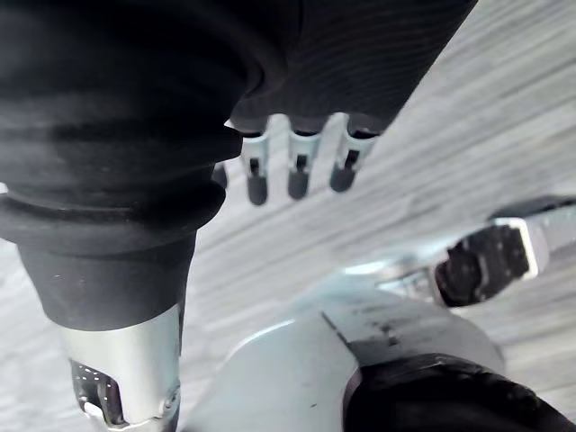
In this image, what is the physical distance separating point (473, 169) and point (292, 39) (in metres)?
0.471

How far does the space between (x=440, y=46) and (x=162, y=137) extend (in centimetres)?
9.0

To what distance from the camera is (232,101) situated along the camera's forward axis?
65 millimetres

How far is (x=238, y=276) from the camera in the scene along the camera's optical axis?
609 mm

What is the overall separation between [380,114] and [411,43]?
0.043 metres

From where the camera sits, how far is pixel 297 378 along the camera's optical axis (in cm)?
15.9

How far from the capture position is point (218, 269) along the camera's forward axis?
24.97 inches

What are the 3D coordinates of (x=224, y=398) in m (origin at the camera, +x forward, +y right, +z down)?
(0.162, -0.034, 0.102)

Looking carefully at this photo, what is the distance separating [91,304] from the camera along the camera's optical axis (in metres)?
0.063

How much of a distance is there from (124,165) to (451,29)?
9.7 centimetres

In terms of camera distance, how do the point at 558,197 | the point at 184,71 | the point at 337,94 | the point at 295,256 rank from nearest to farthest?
1. the point at 184,71
2. the point at 337,94
3. the point at 558,197
4. the point at 295,256

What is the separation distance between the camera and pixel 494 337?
41.0 centimetres

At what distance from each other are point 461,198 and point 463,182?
2.6cm

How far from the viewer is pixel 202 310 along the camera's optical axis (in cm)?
65.0

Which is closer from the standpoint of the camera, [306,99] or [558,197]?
[306,99]

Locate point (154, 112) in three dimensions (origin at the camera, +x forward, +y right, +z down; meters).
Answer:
(0.049, -0.023, -0.020)

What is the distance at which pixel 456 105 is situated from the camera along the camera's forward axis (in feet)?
1.448

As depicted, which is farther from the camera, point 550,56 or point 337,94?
point 550,56

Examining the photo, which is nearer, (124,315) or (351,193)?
(124,315)

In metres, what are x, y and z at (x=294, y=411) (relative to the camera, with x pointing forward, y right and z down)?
(0.137, 0.007, 0.094)

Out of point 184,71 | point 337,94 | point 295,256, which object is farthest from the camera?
point 295,256

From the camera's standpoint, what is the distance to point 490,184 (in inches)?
16.51

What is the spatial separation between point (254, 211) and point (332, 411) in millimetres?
487
